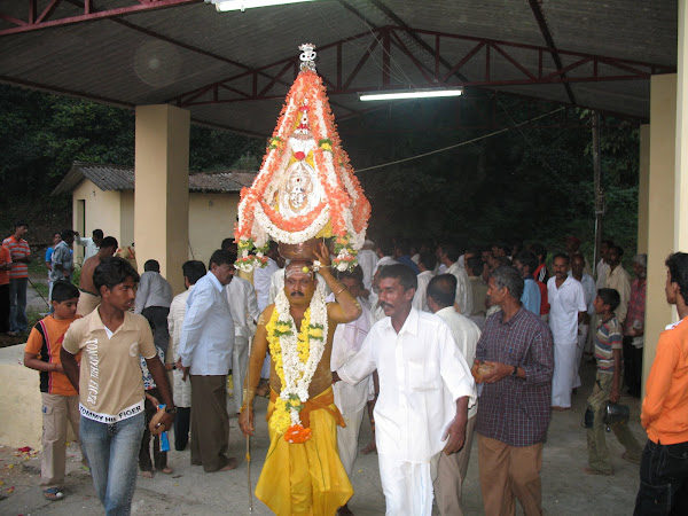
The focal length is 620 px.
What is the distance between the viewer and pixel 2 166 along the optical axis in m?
28.1

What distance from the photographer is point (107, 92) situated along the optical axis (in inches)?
432

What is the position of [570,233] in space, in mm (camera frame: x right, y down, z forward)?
(9749, -1061, 26844)

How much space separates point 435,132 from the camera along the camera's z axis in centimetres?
2188

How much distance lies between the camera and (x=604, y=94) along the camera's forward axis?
11656 mm

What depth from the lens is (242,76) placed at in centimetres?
1170

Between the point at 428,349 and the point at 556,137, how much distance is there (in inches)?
974

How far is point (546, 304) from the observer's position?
26.5ft

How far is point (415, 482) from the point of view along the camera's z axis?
3.98 metres

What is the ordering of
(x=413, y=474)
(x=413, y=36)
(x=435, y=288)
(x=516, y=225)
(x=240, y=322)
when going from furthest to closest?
(x=516, y=225), (x=413, y=36), (x=240, y=322), (x=435, y=288), (x=413, y=474)

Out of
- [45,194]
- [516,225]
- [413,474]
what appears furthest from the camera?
[45,194]

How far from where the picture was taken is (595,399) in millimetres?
5711

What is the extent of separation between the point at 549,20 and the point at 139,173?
25.0 ft

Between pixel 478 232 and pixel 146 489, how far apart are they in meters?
19.6

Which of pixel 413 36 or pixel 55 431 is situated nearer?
pixel 55 431

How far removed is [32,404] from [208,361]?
2.16 metres

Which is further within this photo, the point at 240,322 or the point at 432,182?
the point at 432,182

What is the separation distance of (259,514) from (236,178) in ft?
66.7

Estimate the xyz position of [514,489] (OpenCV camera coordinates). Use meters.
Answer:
(1.18, 1.60, 4.32)

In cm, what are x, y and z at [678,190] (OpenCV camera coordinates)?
(223, -45, 417)

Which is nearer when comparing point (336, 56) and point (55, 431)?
point (55, 431)

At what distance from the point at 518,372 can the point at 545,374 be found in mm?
175

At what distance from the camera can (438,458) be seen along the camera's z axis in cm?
419
